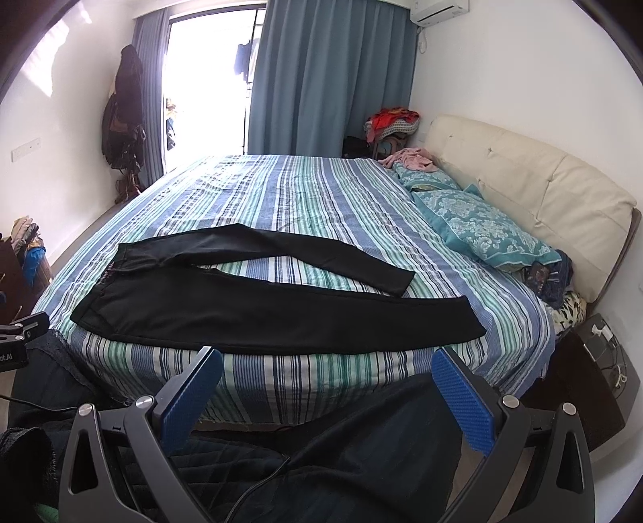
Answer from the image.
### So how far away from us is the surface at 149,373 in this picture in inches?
13.3in

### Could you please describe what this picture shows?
A pair of black pants is laid out on a bed with a striped bedspread in a bedroom, with two gripper jaws with blue pads in the foreground.

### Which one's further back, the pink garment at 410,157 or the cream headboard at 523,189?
The pink garment

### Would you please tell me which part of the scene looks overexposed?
The bright opening beside the curtains is overexposed.

